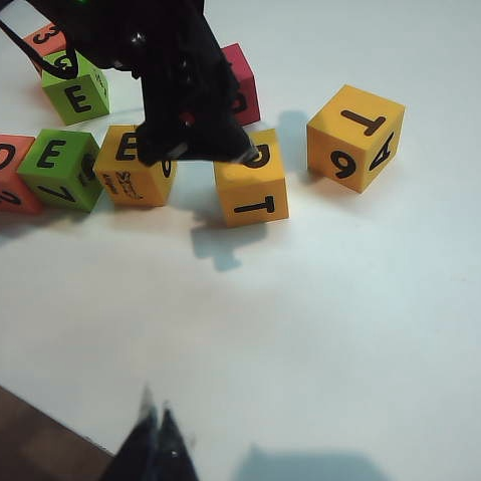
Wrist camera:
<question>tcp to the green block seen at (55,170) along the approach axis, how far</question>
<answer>Projected onto the approach axis, the distance from the fingertips to the green block seen at (55,170) comes to 11.2 in.</answer>
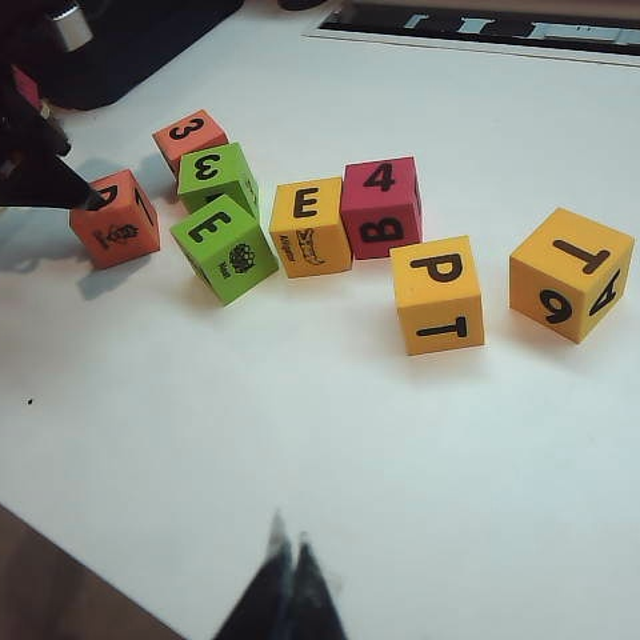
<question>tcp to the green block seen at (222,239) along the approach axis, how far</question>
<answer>Projected onto the approach axis, the distance from the fingertips to the green block seen at (222,239) comes to 13.0 in.</answer>
